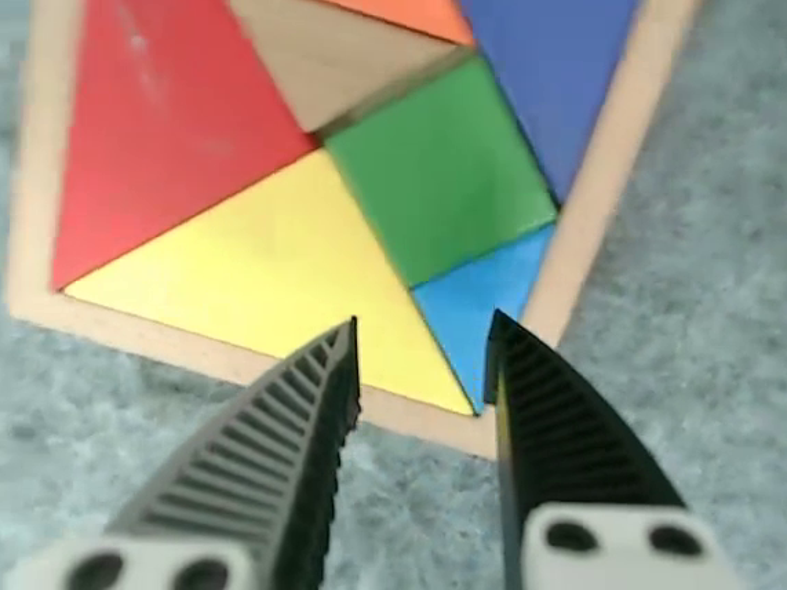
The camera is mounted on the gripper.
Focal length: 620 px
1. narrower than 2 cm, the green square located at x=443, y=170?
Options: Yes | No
No
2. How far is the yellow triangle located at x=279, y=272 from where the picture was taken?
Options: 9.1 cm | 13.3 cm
13.3 cm
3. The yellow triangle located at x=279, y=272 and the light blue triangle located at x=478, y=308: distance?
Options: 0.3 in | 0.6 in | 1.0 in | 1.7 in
1.7 in
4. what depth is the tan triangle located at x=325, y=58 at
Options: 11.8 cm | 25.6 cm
11.8 cm
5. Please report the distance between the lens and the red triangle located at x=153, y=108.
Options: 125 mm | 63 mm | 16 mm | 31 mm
125 mm
